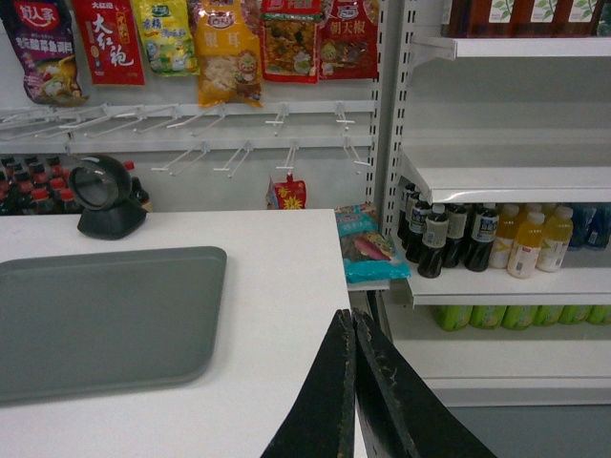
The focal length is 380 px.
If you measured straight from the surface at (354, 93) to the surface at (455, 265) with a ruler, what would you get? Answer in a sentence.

I get 21.7 inches.

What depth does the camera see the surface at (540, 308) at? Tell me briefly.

Roughly 46.0 inches from the viewpoint.

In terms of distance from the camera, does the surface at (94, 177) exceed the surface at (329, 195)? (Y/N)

N.

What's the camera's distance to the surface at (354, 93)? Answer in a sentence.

The depth is 41.1 inches.

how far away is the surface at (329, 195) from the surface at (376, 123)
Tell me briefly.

Close to 10.0 inches.

